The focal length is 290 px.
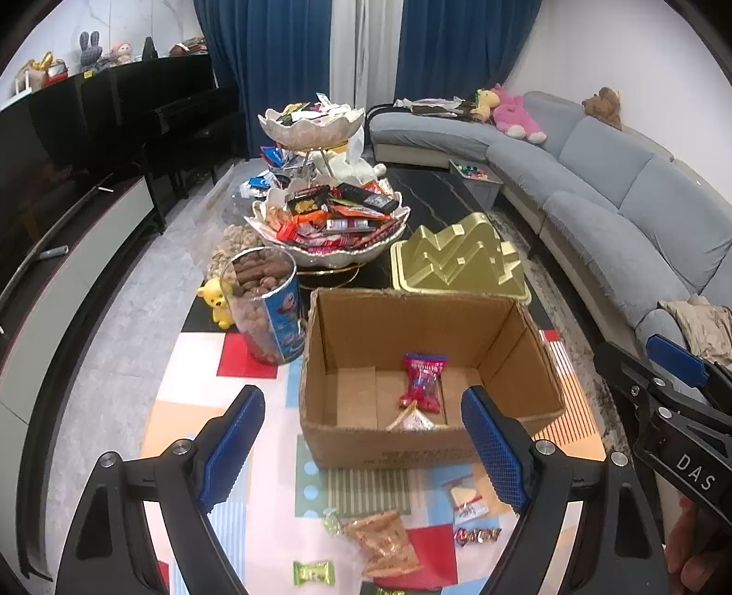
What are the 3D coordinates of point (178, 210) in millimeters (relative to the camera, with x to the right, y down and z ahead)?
(-1253, -602, 1578)

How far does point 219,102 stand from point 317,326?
7.225 ft

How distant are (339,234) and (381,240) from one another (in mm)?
67

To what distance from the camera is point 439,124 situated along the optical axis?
156.1cm

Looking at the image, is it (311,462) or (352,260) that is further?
(352,260)

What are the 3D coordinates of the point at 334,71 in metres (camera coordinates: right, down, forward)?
(-0.246, -1.827, 1.795)

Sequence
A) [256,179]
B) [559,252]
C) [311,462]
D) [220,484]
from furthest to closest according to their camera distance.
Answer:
[559,252] > [256,179] > [311,462] > [220,484]

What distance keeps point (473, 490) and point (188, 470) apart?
329 millimetres

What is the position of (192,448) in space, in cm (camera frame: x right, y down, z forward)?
(-5.2, 4.5, 6.6)

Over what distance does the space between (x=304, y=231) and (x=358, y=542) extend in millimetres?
442

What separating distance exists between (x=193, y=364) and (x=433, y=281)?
37.5 centimetres

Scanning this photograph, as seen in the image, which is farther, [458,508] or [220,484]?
[458,508]

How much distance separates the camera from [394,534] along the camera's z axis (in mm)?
222

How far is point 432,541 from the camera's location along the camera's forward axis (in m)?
0.233

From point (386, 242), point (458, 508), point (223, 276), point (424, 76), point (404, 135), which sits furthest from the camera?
point (424, 76)

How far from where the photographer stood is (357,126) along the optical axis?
44.6 centimetres

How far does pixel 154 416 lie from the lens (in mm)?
313

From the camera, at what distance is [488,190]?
4.925 feet

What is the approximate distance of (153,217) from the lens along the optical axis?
50.13 inches

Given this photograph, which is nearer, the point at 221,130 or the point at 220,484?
the point at 220,484

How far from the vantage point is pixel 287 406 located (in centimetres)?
35.2

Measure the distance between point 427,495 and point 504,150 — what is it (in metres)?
1.757

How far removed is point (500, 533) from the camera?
0.232 metres
